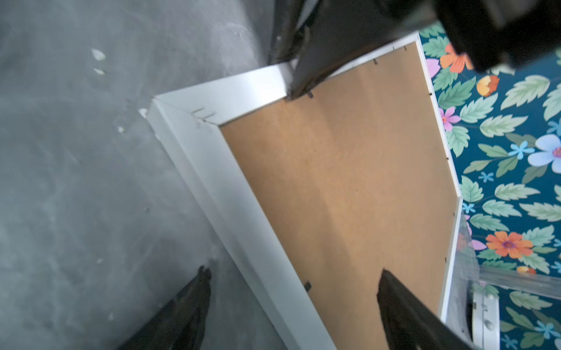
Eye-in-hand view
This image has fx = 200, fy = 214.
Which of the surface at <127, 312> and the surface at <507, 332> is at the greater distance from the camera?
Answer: The farther one is the surface at <507, 332>.
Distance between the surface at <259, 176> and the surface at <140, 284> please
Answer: Straight line: 7.1 cm.
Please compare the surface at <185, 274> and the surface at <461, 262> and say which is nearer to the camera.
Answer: Looks like the surface at <185, 274>.
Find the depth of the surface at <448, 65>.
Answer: Approximately 44.0 cm.
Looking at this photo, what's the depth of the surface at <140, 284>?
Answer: I'd say 8.5 cm.
